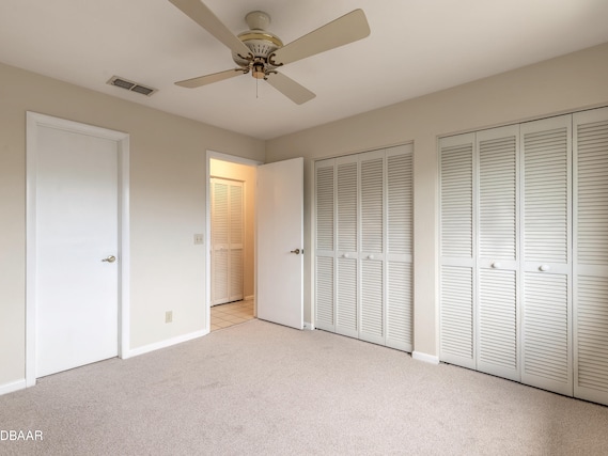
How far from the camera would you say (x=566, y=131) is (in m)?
2.26

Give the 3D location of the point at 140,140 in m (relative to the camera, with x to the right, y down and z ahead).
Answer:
(-1.55, -0.83, 3.00)

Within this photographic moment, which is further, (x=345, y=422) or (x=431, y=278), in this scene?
(x=431, y=278)

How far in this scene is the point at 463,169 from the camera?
2.69m

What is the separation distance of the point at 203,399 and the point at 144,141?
2.33m

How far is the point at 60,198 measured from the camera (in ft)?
8.46

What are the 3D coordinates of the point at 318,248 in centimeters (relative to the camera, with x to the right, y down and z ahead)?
(17, 24, 372)

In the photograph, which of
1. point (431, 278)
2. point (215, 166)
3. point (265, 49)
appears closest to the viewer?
point (265, 49)

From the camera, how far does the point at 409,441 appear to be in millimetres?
1777

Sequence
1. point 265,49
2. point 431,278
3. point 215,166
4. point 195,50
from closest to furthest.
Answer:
1. point 265,49
2. point 195,50
3. point 431,278
4. point 215,166

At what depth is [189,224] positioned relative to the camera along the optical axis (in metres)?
3.39

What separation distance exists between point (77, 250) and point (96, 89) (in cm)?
138

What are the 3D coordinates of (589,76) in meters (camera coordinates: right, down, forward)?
(1.88, -1.00, 2.14)

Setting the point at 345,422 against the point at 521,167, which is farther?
the point at 521,167

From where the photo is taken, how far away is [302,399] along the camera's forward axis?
220 centimetres

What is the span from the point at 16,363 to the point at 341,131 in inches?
135

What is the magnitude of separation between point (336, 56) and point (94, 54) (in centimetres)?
165

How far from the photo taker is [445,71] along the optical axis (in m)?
2.42

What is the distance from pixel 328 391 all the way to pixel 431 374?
2.95 feet

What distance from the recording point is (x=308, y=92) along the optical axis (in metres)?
2.06

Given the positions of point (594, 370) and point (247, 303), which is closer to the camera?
point (594, 370)

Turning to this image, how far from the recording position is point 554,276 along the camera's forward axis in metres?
2.31

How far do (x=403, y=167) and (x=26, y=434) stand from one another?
333 cm
